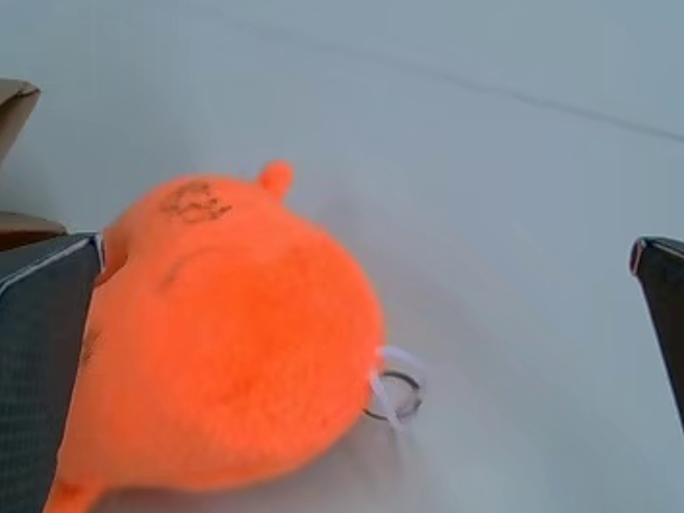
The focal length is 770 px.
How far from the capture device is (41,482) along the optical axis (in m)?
0.081

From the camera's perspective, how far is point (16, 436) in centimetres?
7.3

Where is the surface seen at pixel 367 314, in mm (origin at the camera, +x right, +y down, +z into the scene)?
(6, 14, 185)

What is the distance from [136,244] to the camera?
0.177 metres

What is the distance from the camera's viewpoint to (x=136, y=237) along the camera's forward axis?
180 millimetres

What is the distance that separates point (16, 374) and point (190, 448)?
0.093m

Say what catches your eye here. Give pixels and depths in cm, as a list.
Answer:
- orange plush toy (219, 337): 16.5 cm

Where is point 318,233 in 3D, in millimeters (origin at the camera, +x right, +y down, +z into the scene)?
(-6, -6, 189)

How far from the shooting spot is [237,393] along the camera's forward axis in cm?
16.3

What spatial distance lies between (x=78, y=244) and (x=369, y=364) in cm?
9.9

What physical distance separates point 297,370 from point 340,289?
0.072 ft

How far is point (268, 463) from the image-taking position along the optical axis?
0.557 ft

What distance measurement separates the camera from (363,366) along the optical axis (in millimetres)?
181

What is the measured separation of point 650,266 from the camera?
0.336 ft
